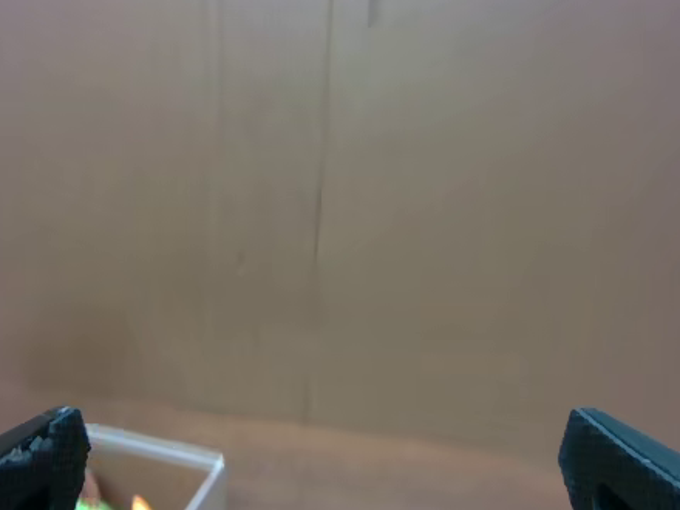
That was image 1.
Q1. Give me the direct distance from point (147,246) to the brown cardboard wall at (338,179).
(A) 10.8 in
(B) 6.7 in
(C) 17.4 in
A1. (A)

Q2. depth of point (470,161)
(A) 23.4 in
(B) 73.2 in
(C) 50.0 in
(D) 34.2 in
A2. (A)

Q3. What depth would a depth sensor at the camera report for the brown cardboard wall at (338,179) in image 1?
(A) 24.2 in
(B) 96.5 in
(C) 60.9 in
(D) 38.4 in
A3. (A)

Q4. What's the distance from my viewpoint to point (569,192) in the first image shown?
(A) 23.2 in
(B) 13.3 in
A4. (A)

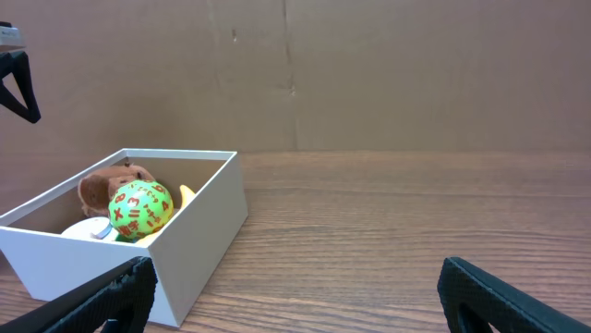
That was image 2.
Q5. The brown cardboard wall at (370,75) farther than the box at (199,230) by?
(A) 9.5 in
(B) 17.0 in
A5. (A)

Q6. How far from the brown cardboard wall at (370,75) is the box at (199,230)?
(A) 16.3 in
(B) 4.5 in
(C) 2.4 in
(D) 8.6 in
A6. (A)

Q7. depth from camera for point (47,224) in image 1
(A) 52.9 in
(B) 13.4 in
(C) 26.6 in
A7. (C)

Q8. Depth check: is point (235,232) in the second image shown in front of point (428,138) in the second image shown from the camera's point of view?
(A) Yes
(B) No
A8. (A)

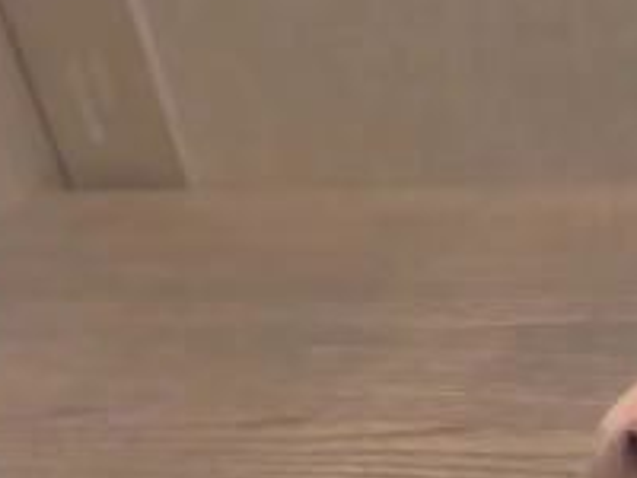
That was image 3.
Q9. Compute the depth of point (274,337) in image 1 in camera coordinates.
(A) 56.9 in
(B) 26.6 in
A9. (B)

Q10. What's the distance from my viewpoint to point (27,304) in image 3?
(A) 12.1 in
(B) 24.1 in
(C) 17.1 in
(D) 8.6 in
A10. (B)

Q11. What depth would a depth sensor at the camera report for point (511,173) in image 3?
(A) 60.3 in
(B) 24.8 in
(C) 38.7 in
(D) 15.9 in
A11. (B)

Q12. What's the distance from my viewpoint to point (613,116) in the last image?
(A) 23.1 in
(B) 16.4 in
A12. (A)

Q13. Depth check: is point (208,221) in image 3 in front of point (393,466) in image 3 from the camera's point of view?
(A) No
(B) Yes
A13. (A)

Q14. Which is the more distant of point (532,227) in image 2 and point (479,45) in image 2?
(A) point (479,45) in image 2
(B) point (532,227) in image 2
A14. (A)

